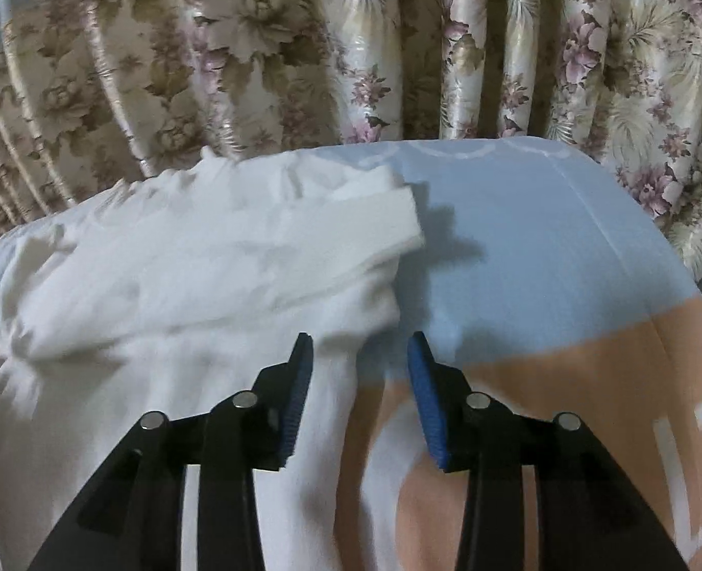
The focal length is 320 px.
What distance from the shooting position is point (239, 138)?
1.336 feet

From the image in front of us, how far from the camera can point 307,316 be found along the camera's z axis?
0.520 ft

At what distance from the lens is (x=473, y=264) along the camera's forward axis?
18.2 centimetres

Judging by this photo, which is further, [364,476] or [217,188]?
[217,188]

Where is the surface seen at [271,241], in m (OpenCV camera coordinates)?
(-0.052, -0.029, 0.200)

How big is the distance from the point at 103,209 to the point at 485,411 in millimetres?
390

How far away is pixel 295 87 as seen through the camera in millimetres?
433

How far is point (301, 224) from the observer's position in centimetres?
20.4

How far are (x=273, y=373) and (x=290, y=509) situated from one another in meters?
0.058

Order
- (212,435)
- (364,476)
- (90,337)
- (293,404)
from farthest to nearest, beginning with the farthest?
(90,337) → (364,476) → (293,404) → (212,435)

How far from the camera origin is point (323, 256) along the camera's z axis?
0.179 m

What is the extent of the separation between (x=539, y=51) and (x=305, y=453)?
1.780 feet

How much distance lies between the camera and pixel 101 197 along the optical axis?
0.304 m

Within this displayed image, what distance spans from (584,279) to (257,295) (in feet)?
0.670

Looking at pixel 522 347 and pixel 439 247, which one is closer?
pixel 522 347

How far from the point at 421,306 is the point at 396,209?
0.057 m

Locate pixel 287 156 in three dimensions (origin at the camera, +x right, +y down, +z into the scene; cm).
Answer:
(-5.5, -11.0, 25.1)

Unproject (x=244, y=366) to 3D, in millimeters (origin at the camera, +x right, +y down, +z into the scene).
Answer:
(-53, 41, 148)

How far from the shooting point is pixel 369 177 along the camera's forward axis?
0.206m

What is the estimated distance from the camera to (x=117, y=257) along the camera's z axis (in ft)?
0.705

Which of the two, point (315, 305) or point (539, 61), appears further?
point (539, 61)

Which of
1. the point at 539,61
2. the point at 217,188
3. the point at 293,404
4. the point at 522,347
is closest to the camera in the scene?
the point at 293,404

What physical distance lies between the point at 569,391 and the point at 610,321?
2.35 inches
